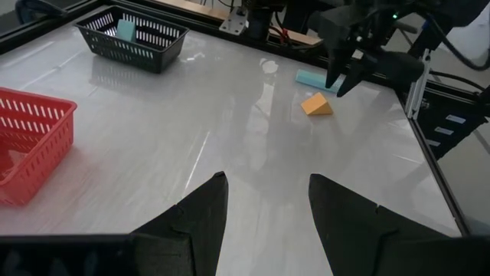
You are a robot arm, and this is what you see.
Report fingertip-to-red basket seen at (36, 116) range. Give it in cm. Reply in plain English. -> Straight-line range from the fingertips to the red basket: 29.8 cm.
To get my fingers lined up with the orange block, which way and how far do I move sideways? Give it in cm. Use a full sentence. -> The side offset from the fingertips to the orange block works out to 11.1 cm right.
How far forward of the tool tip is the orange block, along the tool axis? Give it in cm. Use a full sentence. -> To be level with the orange block, the gripper must still advance 34.1 cm.
